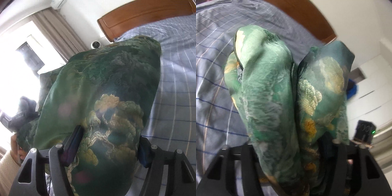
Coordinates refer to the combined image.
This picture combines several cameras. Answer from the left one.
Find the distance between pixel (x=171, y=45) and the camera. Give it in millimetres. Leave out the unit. 383
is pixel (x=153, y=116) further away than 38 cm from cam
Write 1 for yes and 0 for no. 0
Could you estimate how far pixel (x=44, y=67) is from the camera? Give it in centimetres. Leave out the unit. 225.8
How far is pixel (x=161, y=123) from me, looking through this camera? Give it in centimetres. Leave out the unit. 16.3
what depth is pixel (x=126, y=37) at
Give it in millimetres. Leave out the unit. 995
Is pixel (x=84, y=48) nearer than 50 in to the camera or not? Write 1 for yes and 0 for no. 0
